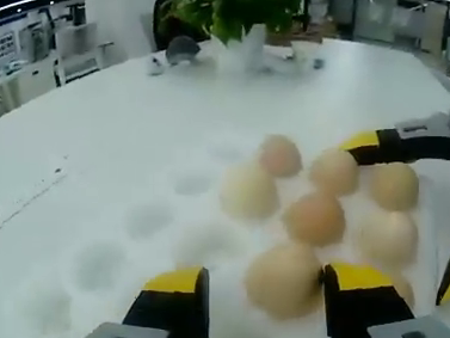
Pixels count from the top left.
In the real world, how wide is the brown egg located at x=315, y=220?
1.5 inches
Distance of the brown egg located at x=315, y=220 from the lens?
5.9 inches
